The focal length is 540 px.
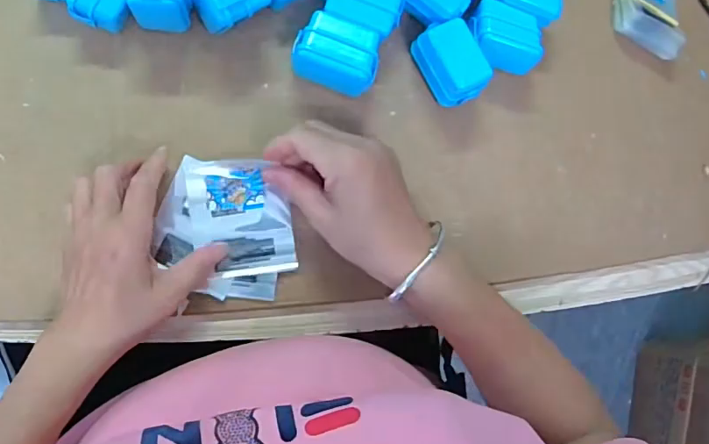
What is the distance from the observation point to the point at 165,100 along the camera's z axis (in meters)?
0.384

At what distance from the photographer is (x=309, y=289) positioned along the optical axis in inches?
15.74

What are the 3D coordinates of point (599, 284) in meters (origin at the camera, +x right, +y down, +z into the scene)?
(0.227, 0.055, 0.455)

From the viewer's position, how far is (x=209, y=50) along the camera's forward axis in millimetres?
395

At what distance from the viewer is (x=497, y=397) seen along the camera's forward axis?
36.6 cm

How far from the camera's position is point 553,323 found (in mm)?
1245

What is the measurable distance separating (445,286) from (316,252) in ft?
0.333

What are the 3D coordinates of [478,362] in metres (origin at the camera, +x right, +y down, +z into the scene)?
(0.091, 0.096, 0.366)

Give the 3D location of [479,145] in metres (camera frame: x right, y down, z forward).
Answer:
(0.105, -0.060, 0.432)

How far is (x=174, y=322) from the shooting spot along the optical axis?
1.245 feet

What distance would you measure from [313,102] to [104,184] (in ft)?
0.550

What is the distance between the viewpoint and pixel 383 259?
1.148 feet

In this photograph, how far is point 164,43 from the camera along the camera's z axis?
0.386m

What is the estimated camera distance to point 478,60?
1.265ft
